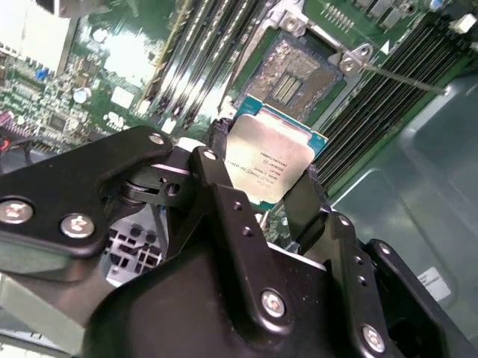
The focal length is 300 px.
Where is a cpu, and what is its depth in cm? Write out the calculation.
Location: (272, 158)
Endpoints: (228, 133), (299, 175)
Size in the image = √((299 - 228)² + (175 - 133)²) = 82 px
Physical size ≈ 4.2 cm
Depth = focal length × physical size / size in the image = 300 × 4.2 / 82 = 15.4 cm
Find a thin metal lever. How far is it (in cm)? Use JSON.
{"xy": [406, 79], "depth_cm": 19.5}
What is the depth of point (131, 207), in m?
0.10
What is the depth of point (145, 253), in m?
0.29
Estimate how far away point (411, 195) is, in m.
0.19
